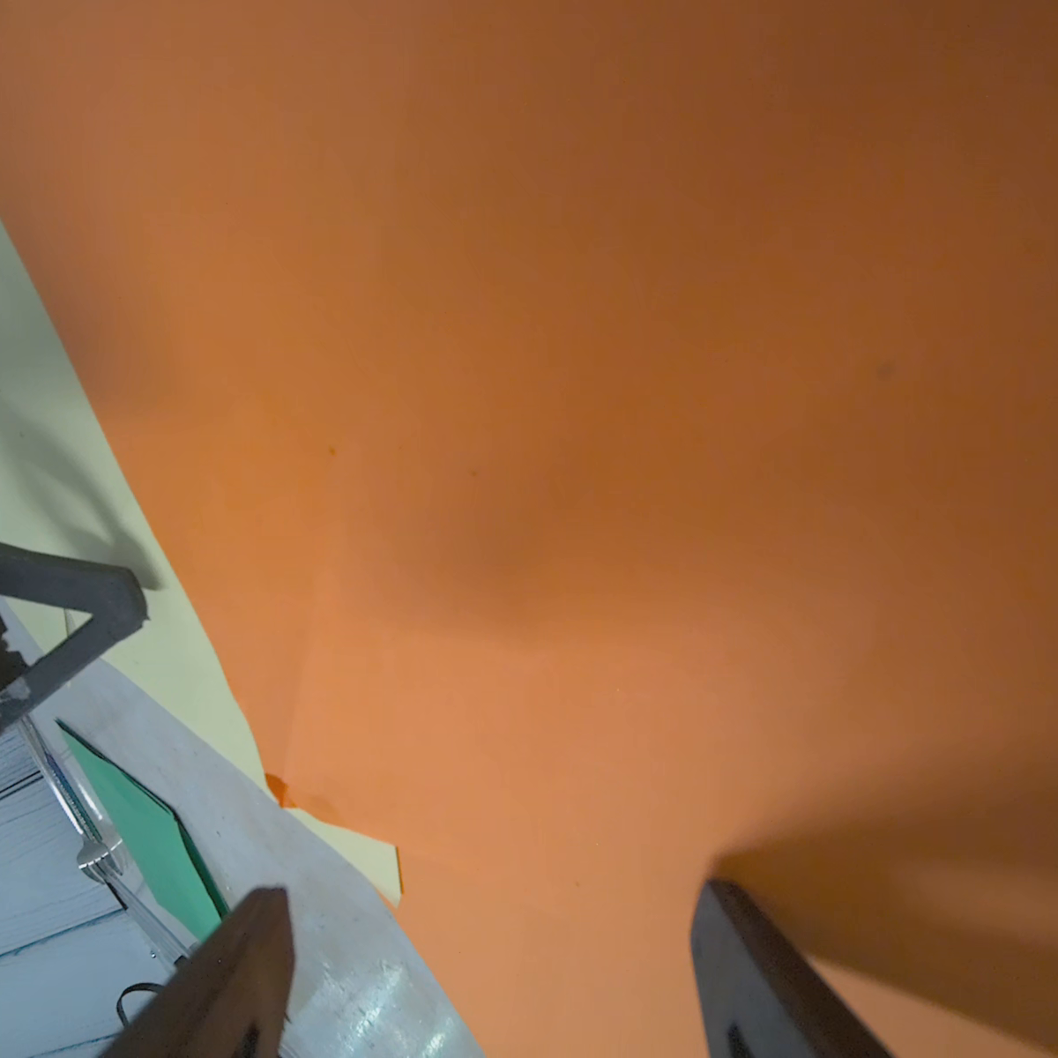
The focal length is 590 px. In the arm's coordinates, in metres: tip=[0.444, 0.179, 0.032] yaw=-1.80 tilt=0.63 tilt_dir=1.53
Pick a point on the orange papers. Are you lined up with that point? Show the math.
Orange papers: pixel (670, 368)
Where the gripper would land, going straight down: (557, 813)
Gap right in the image ≈ 0.009 m
Gap up in the image ≈ 0.077 m
Image right, in the arm's axes = (cos(yaw), sin(yaw)) = (cos(-1.80), sin(-1.80)) = (-0.227, -0.974)
Image up, in the arm's axes = (-sin(yaw), cos(yaw)) = (0.974, -0.227)
Move = gap right × image right + gap up × image up = 0.009 × (-0.227, -0.974) + 0.077 × (0.974, -0.227) = (0.073, -0.026) m
New position = tip + move = (0.444, 0.179) + (0.073, -0.026) = (0.517, 0.153) m
Length of the move = √(0.073² + (-0.026)²) = 0.077 m
Lined up (within 0.02 m)? 0.077 ≥ 0.02, so no
